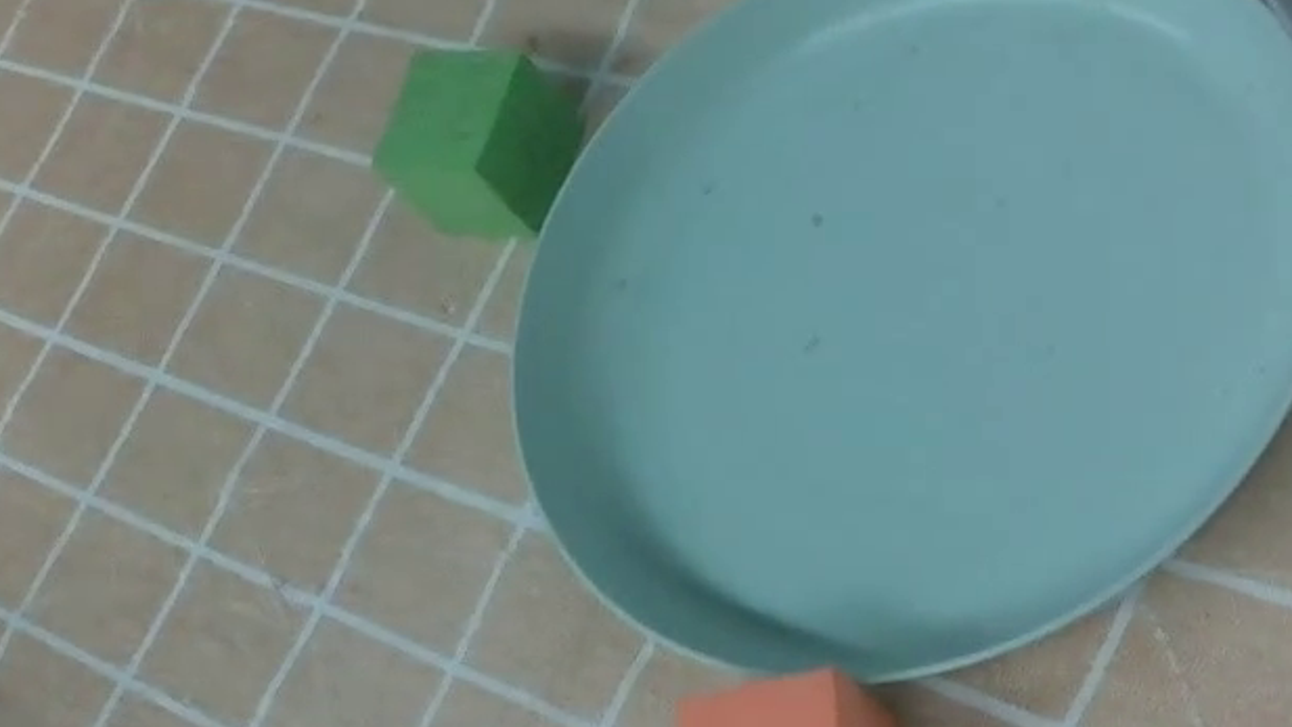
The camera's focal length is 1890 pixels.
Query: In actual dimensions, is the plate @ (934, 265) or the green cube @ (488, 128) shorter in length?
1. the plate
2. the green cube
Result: 2. the green cube
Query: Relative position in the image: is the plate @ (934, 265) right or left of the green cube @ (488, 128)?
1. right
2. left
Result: 1. right
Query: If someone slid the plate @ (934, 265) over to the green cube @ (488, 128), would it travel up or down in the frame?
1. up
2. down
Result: 1. up
